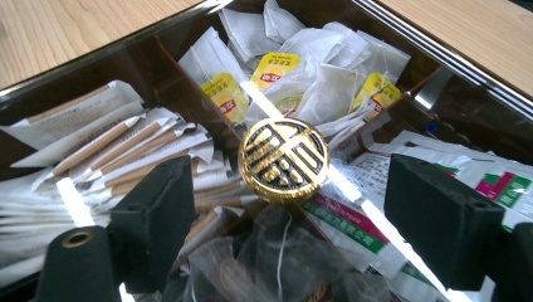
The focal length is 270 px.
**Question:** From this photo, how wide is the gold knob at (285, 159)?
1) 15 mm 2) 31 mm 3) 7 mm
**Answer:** 2

